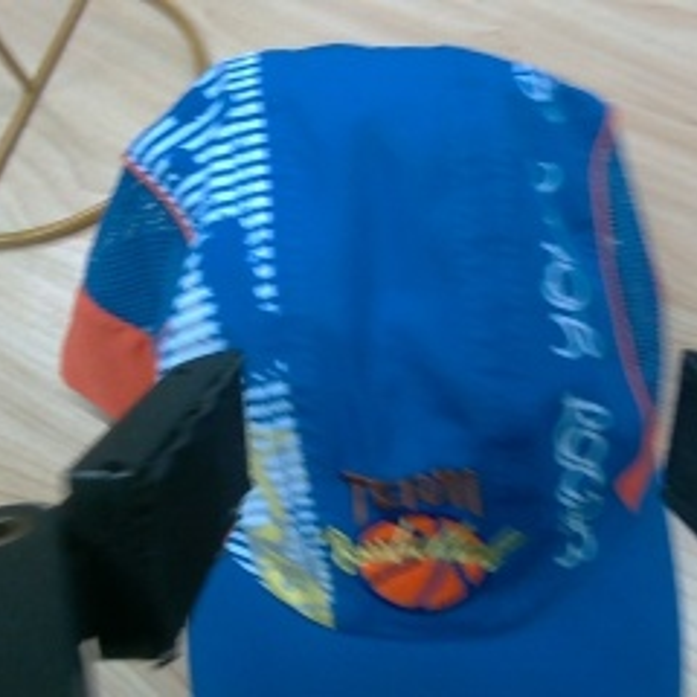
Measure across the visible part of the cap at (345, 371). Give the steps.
Actual size ≈ 18.2 cm
Endpoints: (65, 373), (657, 369)
Apparent size = sqrt((657 - 65)^2 + (373 - 369)^2) = 592 px
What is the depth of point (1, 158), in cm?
26.5
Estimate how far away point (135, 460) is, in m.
0.066
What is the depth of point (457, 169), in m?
0.139
